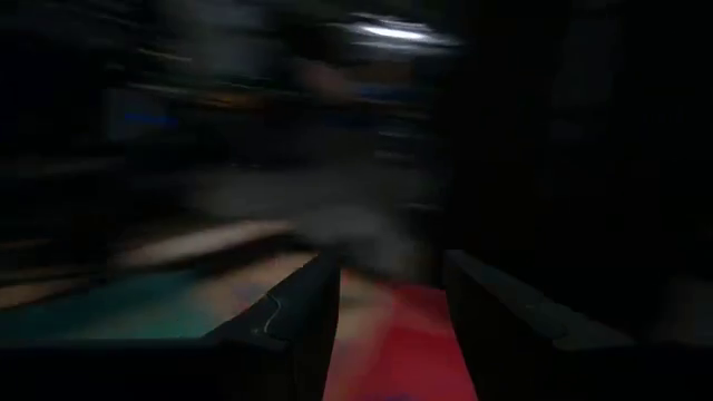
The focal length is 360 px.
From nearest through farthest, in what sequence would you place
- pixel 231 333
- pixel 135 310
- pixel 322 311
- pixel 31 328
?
1. pixel 231 333
2. pixel 322 311
3. pixel 31 328
4. pixel 135 310

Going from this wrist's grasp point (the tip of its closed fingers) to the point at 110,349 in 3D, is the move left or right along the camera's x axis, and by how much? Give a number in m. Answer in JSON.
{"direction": "left", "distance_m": 0.035}

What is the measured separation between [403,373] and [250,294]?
0.27 metres

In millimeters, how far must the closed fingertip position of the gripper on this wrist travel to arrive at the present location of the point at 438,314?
487

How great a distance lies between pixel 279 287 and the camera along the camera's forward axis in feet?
0.26

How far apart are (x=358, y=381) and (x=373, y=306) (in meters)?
0.16

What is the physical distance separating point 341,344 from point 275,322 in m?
0.46

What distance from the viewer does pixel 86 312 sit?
0.49m

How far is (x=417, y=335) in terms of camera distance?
51.7 cm

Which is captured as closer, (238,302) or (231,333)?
(231,333)

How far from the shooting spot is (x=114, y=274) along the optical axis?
23.01 inches

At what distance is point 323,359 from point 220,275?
592mm

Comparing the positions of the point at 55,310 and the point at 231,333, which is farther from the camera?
the point at 55,310

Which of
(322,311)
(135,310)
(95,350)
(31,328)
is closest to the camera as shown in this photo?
(95,350)

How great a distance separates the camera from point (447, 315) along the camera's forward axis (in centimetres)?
55.4

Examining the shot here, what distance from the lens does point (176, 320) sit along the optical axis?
0.50 metres

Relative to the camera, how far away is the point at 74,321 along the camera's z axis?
18.41 inches

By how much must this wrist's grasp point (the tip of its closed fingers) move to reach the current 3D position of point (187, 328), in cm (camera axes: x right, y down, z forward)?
(-24.2, 15.1, 37.7)

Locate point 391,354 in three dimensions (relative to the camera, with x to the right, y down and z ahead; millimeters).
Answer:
(42, 199, 473)

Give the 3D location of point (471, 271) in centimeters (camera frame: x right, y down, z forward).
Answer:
(2.8, 1.7, 9.0)

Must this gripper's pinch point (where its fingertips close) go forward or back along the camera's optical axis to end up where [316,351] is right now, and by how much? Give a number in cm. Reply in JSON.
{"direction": "back", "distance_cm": 2.9}

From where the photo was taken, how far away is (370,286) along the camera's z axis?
63.7cm

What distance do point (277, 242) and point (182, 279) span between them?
7.68 inches

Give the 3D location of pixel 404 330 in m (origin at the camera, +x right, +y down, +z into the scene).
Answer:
(0.066, 0.185, 0.525)

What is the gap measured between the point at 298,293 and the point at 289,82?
4960 mm

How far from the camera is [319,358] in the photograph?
3.23 inches

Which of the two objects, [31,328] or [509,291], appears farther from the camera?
[31,328]
